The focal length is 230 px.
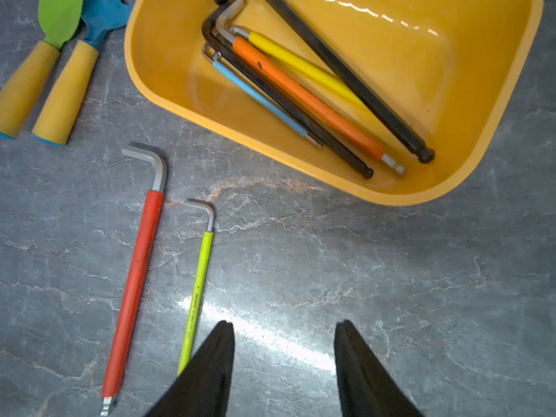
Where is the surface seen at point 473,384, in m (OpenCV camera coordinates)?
(0.148, 0.124, 0.178)

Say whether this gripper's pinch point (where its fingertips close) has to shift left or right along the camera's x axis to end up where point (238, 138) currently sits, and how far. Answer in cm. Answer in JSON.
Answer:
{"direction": "left", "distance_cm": 2.6}

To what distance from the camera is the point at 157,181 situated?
8.62 inches

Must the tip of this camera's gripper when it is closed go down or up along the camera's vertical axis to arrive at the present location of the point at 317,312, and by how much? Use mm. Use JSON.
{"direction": "down", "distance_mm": 33}

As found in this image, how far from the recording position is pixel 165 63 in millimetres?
196

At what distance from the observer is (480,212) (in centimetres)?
18.2

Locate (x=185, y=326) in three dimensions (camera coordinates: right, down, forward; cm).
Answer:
(-8.5, 10.1, 21.8)

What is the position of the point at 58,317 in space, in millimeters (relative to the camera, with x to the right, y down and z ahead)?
(-223, 103, 242)

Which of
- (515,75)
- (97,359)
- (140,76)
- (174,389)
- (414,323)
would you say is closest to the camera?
(174,389)

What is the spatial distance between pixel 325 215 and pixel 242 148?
0.095 m

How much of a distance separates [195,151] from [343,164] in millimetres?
139

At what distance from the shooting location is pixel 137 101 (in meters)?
0.240

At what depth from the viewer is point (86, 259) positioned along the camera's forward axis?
0.240 m

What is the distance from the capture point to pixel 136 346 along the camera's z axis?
0.225m

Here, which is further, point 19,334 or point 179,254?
point 19,334

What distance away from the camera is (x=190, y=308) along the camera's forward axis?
0.689 ft

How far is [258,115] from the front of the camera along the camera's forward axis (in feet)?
0.703

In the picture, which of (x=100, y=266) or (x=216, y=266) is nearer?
(x=216, y=266)

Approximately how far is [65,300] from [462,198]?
38.0cm

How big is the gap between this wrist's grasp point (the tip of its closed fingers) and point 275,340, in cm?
12.1

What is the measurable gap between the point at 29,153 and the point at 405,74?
389 millimetres

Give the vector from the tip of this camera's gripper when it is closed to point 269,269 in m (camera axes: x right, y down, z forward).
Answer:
(-0.009, 0.001, 0.111)

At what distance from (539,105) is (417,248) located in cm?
14.0

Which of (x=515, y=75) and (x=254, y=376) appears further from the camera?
(x=254, y=376)

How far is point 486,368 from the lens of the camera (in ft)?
0.580

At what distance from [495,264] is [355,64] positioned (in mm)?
188

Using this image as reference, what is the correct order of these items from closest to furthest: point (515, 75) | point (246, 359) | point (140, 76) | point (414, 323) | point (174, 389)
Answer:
point (174, 389), point (515, 75), point (140, 76), point (414, 323), point (246, 359)
